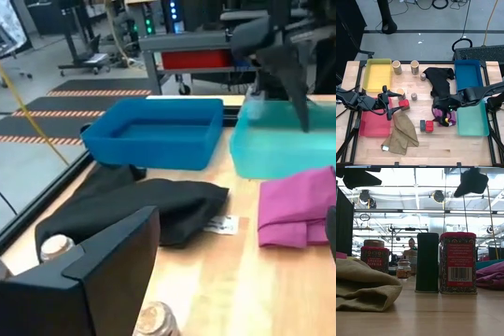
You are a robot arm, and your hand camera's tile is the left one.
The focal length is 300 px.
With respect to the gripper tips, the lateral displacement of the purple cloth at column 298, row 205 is 104 millimeters right.
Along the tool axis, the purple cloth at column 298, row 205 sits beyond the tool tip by 270 millimeters.
